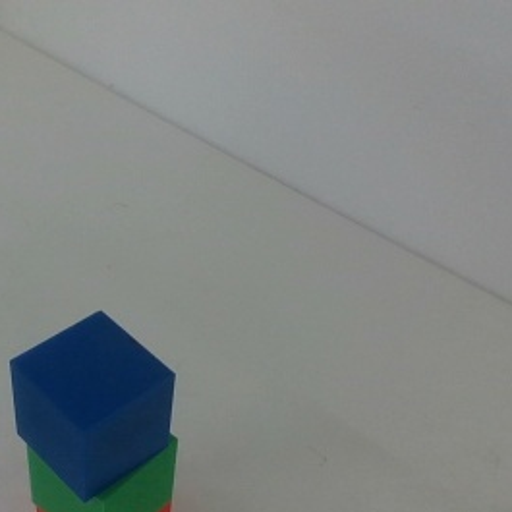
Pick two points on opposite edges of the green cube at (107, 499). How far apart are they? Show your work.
Actual span ≈ 6.5 cm
Opposite edges: (40, 506), (171, 494)
Span in pixels = sqrt((171 - 40)^2 + (506 - 494)^2) = 132 px
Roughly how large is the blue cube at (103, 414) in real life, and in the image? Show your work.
Actual span ≈ 7.0 cm
Opposite edges: (50, 338), (138, 465)
Span in pixels = sqrt((138 - 50)^2 + (465 - 338)^2) = 155 px
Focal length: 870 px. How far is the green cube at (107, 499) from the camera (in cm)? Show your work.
Distance from the camera = focal length * actual span / span in pixels = 870 * 6.5 / 132 = 42.8 cm
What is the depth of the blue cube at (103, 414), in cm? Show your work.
Distance from the camera = focal length * actual span / span in pixels = 870 * 7.0 / 155 = 39.3 cm
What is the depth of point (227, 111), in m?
0.718
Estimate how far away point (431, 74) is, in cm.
57.4
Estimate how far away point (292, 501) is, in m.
0.515
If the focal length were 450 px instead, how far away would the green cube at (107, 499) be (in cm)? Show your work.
Distance from the camera = focal length * actual span / span in pixels = 450 * 6.5 / 132 = 22.2 cm
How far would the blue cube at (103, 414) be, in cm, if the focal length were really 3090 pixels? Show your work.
Distance from the camera = focal length * actual span / span in pixels = 3090 * 7.0 / 155 = 139.5 cm
